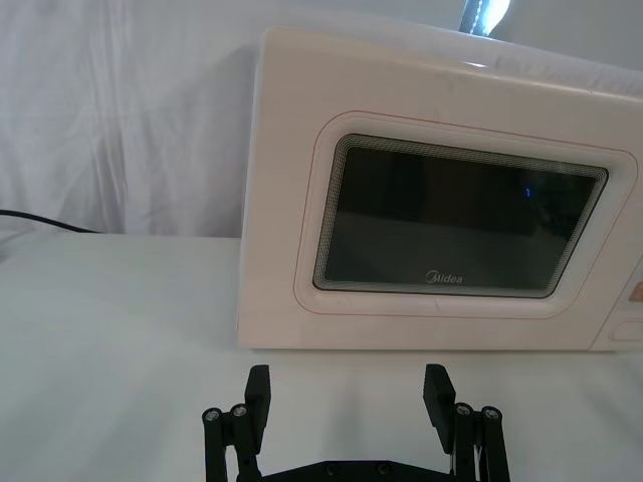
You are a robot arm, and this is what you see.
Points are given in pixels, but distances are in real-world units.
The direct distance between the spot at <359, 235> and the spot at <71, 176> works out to 16.7 inches.
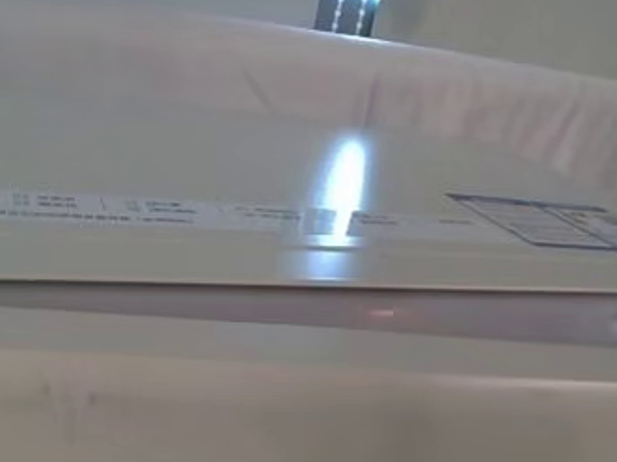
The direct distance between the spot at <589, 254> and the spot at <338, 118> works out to 11.1 inches.
